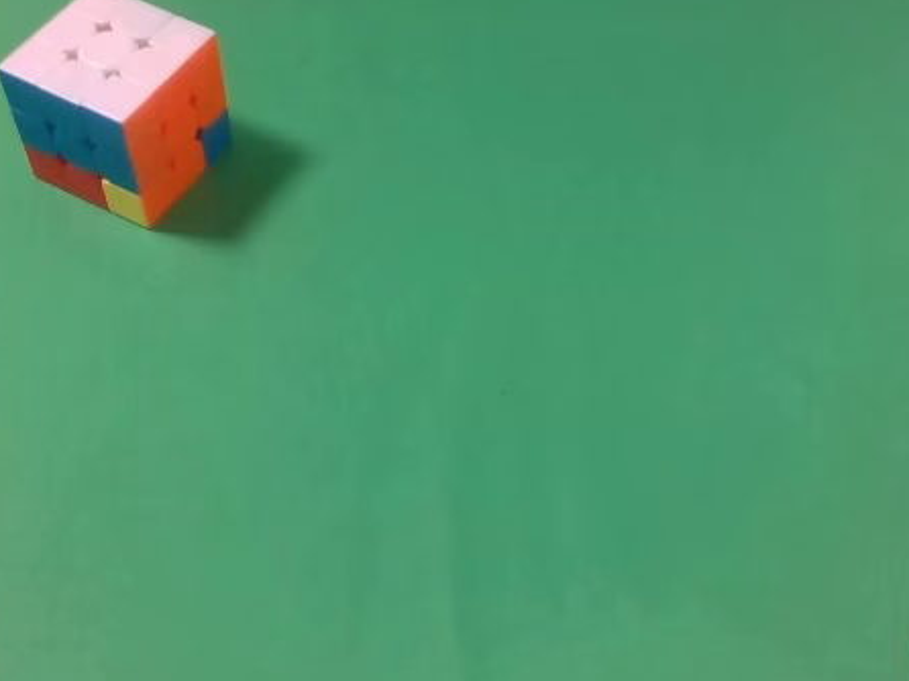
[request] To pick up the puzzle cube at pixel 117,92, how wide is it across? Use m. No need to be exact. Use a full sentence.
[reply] The puzzle cube at pixel 117,92 has a width of 0.09 m.
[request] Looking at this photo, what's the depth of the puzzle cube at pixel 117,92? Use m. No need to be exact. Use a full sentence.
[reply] The depth of the puzzle cube at pixel 117,92 is 0.43 m.
